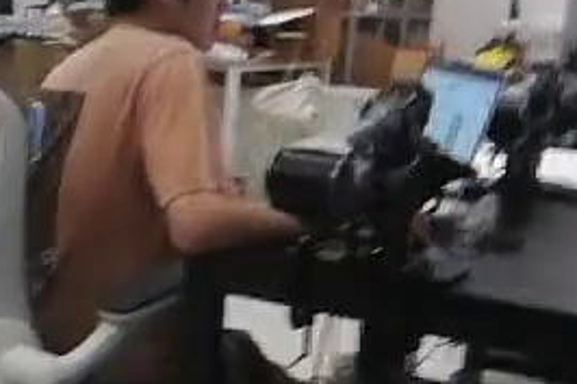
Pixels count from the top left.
Prompt: How broad is the sleeve (m)? Reply in plain English.
Response: roughly 0.11 m

Prompt: distance from camera to the sleeve (m)? Reply in plain English.
Response: The depth is 1.56 m.

